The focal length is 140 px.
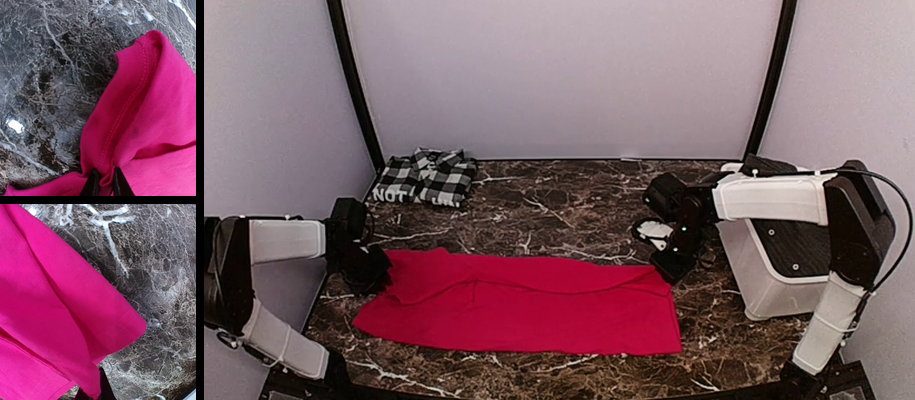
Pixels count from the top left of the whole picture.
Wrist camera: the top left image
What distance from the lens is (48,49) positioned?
7.5cm

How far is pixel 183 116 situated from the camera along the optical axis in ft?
0.269

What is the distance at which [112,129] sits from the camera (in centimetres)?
8.4

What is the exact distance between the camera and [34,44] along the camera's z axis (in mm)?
72

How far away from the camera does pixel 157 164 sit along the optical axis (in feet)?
0.320

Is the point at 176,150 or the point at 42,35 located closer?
the point at 42,35

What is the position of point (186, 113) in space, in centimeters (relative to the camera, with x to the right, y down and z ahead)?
(6.1, 1.1, 8.2)

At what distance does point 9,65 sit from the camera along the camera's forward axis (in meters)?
0.071

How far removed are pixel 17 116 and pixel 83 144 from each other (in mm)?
46

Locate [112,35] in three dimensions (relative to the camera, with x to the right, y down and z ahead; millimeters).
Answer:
(9, -40, 83)

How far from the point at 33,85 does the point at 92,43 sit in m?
0.043

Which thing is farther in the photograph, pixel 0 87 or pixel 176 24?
pixel 176 24

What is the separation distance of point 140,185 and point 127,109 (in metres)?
0.082

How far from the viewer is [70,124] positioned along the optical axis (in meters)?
0.088

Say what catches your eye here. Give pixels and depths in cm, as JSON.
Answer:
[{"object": "red garment", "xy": [163, 106], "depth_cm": 7.7}]

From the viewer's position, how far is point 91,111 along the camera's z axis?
89mm
